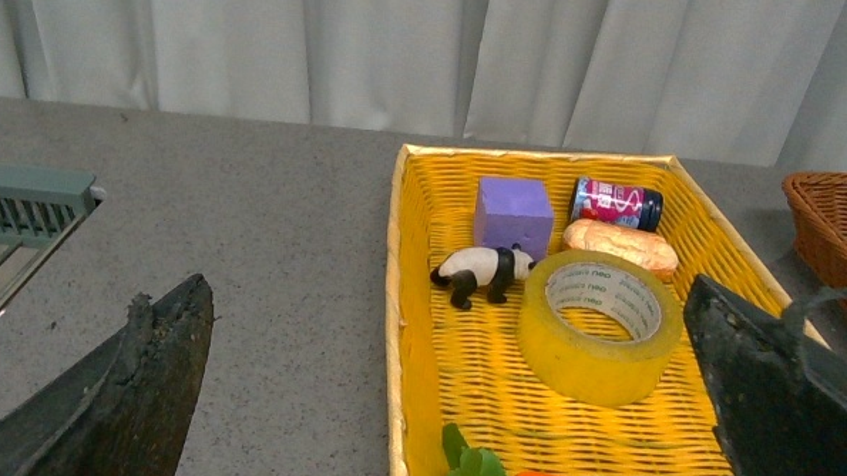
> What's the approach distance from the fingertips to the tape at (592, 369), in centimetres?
19cm
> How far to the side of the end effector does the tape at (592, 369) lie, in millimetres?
125mm to the right
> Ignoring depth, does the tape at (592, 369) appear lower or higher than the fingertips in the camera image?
lower
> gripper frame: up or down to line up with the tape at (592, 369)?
down
